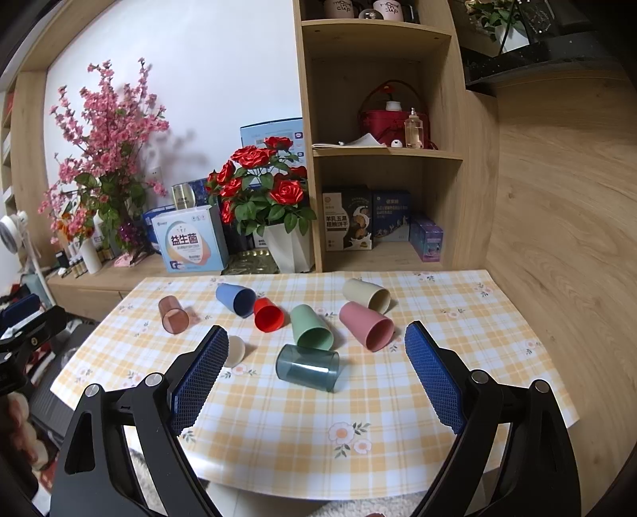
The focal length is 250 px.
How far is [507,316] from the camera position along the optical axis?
1.523 feet

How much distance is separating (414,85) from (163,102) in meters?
1.109

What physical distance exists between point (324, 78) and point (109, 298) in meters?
1.325

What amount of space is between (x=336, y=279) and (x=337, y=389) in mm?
361

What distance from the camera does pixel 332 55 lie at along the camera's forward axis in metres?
0.636

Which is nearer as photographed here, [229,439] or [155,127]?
[229,439]

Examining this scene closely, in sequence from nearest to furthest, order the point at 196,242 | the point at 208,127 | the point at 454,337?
the point at 454,337 → the point at 196,242 → the point at 208,127

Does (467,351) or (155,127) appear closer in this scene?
(467,351)

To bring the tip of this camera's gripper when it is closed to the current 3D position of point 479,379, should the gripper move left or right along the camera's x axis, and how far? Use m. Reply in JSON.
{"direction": "right", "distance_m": 0.057}

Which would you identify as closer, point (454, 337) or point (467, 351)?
point (467, 351)

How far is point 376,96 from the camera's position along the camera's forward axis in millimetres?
704

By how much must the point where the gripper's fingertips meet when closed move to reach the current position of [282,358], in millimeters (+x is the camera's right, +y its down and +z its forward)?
(-53, 115, 248)

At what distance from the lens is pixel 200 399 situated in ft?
0.258

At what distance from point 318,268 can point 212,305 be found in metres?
0.321

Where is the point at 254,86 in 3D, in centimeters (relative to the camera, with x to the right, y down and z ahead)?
(-24.1, -72.3, 78.7)

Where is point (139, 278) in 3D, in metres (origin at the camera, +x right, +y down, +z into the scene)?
(-0.755, 0.060, 0.873)

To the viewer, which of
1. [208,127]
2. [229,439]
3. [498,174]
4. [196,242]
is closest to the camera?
[229,439]

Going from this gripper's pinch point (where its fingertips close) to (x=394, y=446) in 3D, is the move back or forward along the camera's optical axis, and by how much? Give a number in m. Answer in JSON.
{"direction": "forward", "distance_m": 0.141}

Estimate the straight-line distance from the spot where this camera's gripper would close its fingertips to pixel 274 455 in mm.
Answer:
283

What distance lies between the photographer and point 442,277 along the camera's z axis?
653 mm

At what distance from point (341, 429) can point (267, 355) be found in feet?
0.695

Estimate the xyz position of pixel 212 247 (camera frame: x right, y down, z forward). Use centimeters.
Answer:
(-35.8, -6.1, 81.8)

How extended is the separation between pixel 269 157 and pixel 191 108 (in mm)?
679

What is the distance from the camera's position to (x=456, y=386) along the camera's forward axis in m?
0.066

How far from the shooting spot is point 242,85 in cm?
78.6

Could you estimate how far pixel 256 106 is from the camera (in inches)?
32.68

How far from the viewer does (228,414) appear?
335 millimetres
